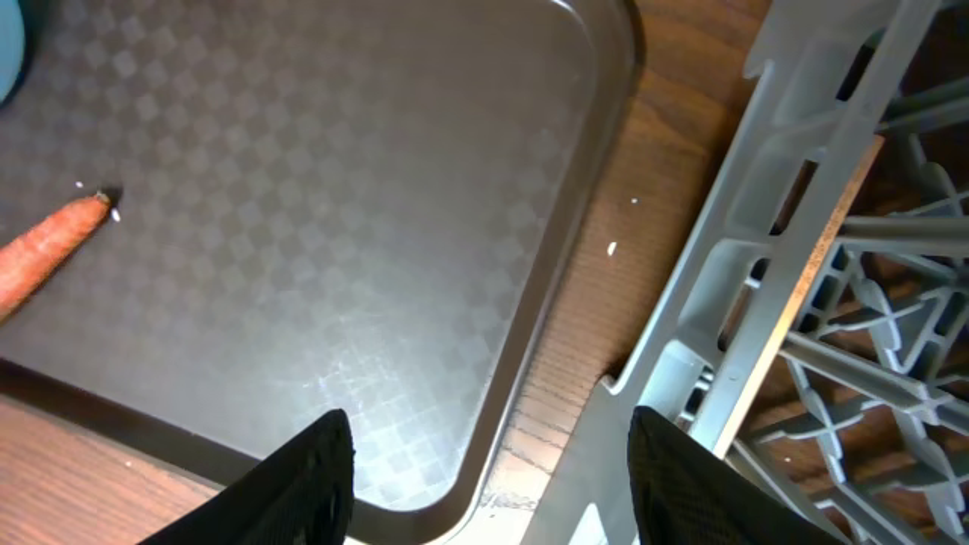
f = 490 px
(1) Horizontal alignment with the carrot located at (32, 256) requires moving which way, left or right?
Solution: left
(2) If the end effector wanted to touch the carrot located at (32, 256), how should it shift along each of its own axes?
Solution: 9.0in left; 1.0in down; 6.1in forward
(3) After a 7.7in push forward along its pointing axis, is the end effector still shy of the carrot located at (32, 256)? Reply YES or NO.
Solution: NO
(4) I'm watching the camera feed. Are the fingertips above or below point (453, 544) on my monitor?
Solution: above
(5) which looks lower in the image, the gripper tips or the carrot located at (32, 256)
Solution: the gripper tips
